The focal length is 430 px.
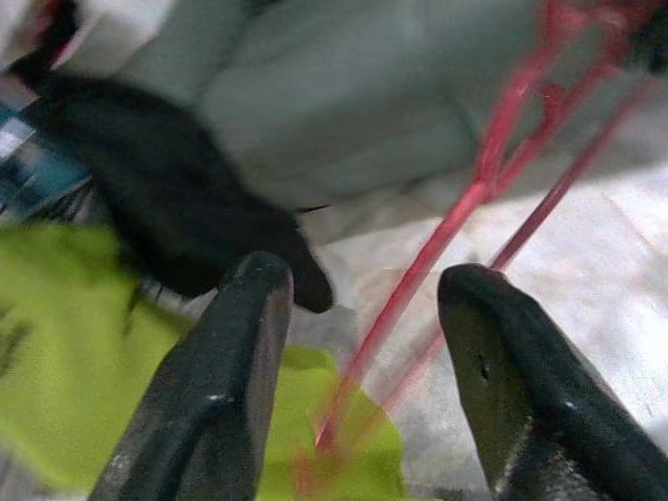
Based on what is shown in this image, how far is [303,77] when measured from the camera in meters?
0.823

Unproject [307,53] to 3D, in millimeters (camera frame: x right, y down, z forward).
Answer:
(-56, -387, 835)

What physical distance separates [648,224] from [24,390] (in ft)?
2.926

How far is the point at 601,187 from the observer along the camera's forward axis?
2.636 feet

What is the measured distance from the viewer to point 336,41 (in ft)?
2.637

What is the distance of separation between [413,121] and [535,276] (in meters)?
0.370

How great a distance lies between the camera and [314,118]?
2.730 feet

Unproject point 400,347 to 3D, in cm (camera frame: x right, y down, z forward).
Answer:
(13.1, 20.0, 86.3)

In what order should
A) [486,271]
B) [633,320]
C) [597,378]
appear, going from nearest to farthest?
[597,378]
[486,271]
[633,320]

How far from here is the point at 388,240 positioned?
101.2 cm

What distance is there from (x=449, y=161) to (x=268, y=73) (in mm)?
423

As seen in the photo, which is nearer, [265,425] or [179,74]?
[265,425]

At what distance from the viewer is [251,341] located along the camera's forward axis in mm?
63

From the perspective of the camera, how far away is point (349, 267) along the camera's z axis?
1052 mm

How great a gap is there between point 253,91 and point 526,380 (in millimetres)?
903

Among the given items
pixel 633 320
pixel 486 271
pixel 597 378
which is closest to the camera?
pixel 597 378

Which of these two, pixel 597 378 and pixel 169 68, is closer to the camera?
pixel 597 378

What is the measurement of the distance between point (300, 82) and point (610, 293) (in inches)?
26.58

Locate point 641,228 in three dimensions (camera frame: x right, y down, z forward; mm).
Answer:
(535, -37, 734)

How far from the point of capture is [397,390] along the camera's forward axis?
0.825m

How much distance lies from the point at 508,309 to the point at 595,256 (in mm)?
803

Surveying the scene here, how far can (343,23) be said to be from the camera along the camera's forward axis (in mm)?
816

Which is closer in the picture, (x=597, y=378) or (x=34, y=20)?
(x=597, y=378)
